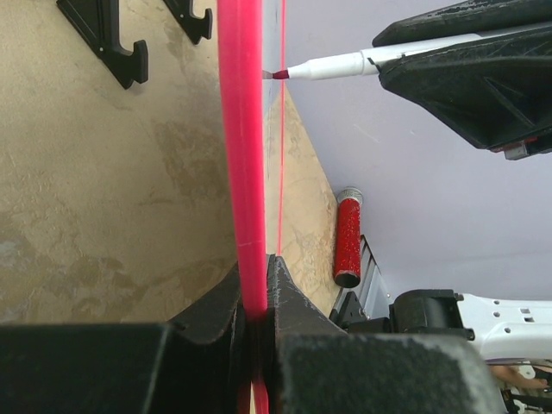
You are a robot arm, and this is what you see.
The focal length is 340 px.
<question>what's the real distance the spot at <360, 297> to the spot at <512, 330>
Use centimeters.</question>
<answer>25.1 centimeters.</answer>
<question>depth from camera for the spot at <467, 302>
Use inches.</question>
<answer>15.2 inches.</answer>
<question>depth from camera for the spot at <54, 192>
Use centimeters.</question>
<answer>19.8 centimeters.</answer>
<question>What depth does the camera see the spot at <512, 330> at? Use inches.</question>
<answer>13.9 inches.</answer>
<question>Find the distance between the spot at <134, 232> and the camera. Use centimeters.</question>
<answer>23.7 centimeters.</answer>
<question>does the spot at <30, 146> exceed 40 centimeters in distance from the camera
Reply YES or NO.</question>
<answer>NO.</answer>
